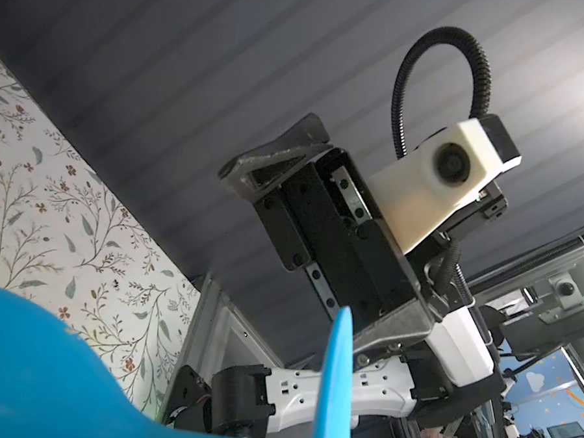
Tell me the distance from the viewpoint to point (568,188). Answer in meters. 0.729 m
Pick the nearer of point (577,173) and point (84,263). Point (84,263)
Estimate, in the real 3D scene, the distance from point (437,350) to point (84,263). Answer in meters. 0.457 m
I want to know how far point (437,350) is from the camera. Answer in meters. 0.485 m
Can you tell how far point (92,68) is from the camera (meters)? 0.688 m
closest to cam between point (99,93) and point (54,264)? Point (54,264)
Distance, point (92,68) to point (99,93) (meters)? 0.035 m
